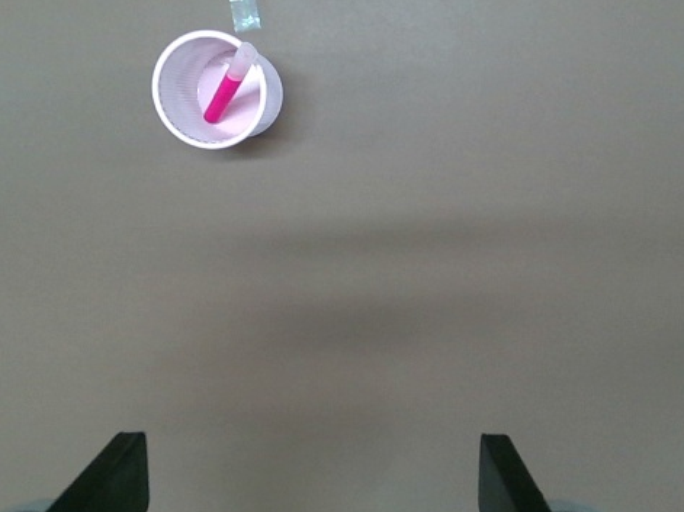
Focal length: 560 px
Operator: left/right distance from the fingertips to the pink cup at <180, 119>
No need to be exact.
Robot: 133 mm left
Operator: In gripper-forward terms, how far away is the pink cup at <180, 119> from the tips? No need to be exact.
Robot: 316 mm
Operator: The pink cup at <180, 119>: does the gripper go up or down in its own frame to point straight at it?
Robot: up
